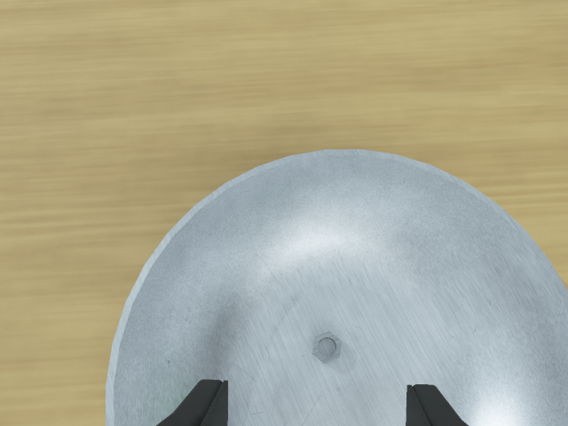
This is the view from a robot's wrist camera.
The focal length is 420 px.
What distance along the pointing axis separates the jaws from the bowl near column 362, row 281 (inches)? 2.7 in or so.
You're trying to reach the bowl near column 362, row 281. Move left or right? I'm going with right.
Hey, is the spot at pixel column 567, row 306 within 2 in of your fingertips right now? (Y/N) N
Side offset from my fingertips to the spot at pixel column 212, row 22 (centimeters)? 7.0 cm to the left, approximately.
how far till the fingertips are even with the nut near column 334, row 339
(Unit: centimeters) The nut near column 334, row 339 is 5.2 cm ahead.
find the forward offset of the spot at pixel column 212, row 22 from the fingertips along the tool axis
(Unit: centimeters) Roughly 14.2 cm ahead of the tips.
